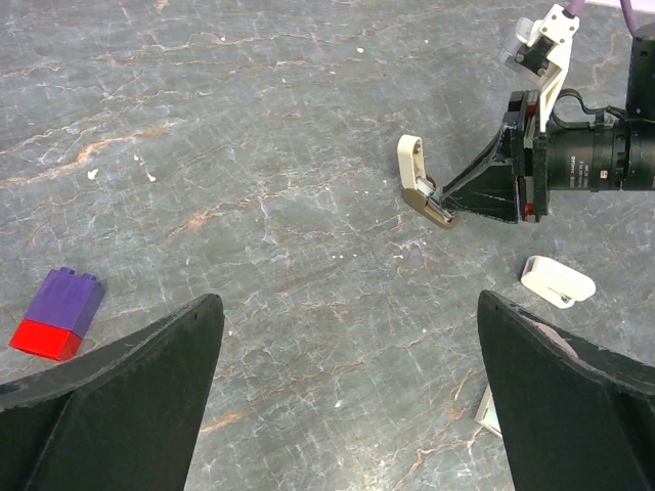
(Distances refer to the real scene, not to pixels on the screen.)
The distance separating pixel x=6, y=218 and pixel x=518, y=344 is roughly 39.9cm.
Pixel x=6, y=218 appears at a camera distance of 36.4cm.
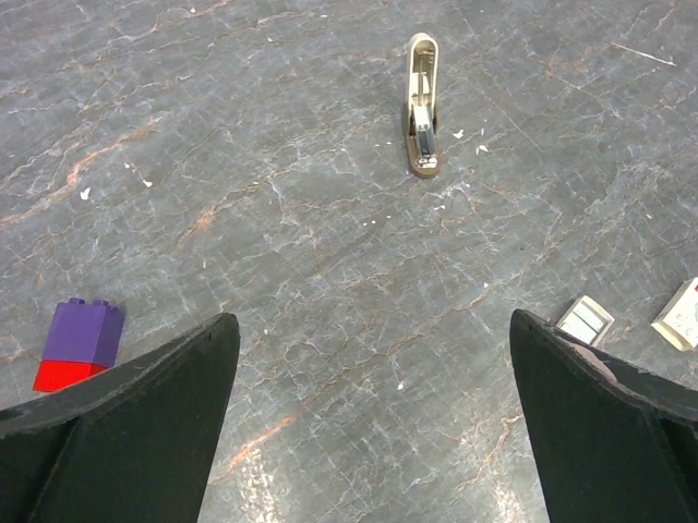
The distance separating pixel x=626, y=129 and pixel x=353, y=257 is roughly 29.1cm.
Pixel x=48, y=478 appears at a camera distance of 6.5cm.
